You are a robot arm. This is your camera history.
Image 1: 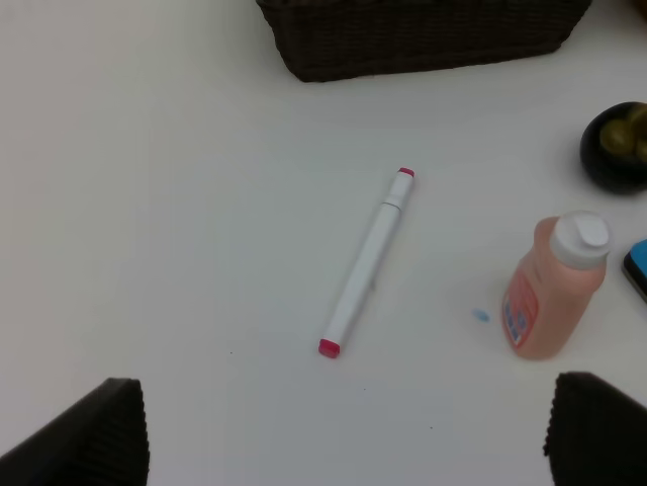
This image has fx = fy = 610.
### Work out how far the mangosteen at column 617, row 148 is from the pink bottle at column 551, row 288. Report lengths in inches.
5.9 in

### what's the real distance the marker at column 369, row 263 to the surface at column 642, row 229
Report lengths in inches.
7.5 in

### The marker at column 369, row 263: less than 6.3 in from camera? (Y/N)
N

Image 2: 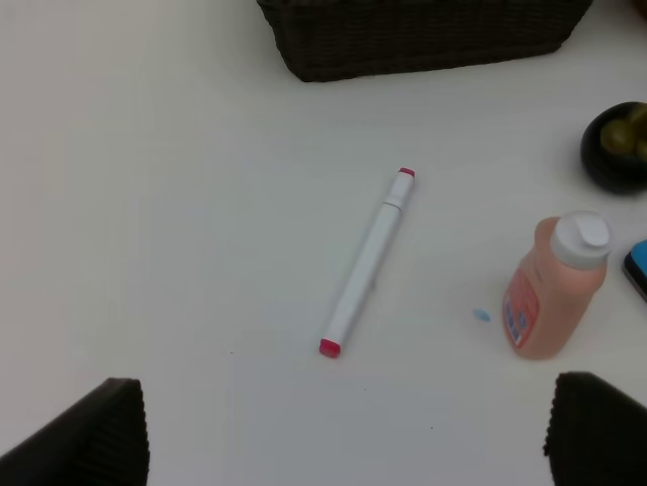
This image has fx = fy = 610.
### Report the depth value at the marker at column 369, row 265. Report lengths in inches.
15.5 in

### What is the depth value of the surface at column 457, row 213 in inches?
16.8 in

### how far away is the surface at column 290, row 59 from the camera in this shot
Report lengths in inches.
18.6 in

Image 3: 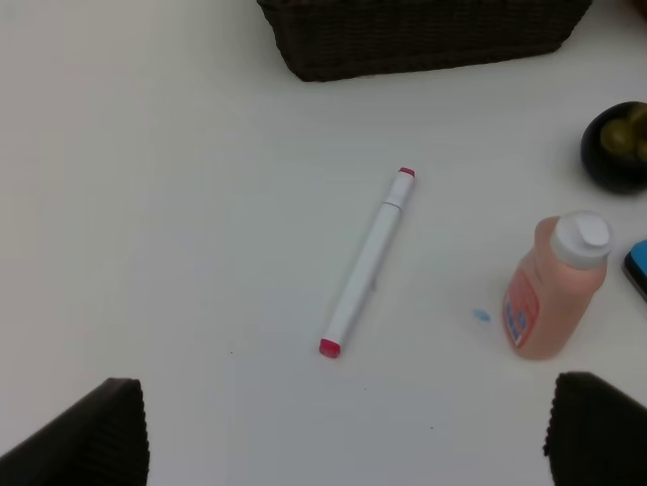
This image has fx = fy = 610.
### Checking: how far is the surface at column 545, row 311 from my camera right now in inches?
13.0 in

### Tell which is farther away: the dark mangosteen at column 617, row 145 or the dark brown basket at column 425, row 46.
the dark brown basket

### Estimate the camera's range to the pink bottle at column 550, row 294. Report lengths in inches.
12.6 in

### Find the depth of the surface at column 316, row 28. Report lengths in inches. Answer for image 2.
17.4 in

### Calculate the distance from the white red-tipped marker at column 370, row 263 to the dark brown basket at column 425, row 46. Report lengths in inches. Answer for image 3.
7.5 in

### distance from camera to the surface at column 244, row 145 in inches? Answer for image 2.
18.3 in

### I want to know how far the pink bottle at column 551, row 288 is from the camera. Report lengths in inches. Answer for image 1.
12.5 in

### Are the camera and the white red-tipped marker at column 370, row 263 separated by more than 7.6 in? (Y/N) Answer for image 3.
Y

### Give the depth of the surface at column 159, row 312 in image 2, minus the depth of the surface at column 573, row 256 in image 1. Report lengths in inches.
3.4 in

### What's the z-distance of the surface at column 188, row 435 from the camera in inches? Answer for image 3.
13.4 in

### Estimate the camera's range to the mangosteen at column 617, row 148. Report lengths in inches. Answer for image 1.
16.2 in

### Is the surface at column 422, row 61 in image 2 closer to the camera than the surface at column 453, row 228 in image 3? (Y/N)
N

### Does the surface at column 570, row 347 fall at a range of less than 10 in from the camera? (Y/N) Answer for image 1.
N

